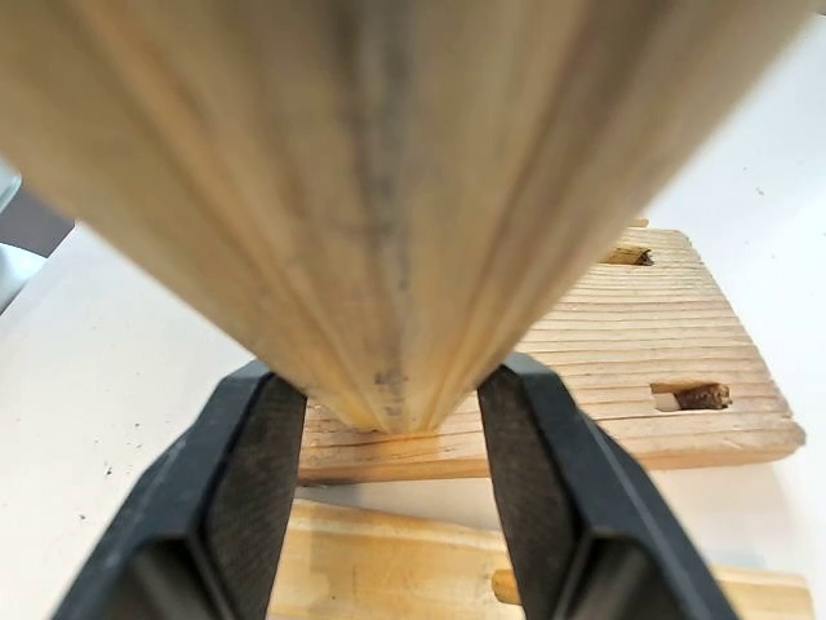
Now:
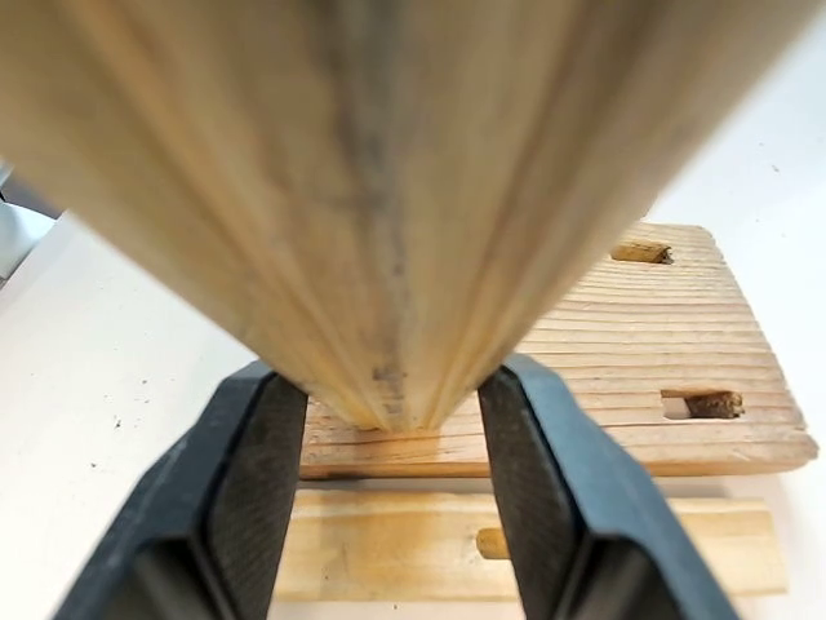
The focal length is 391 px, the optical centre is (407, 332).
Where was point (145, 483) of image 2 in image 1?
on the gripper
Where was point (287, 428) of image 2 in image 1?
on the gripper
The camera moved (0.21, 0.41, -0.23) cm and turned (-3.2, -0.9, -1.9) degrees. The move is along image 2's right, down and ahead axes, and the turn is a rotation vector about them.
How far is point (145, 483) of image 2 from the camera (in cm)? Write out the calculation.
Same point in image 1: it moves with the camera, so can't triangulate
Depth by eye ≈ 6.0 cm
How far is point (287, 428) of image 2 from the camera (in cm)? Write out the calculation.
Same point in image 1: it moves with the camera, so can't triangulate
Depth by eye ≈ 8.1 cm
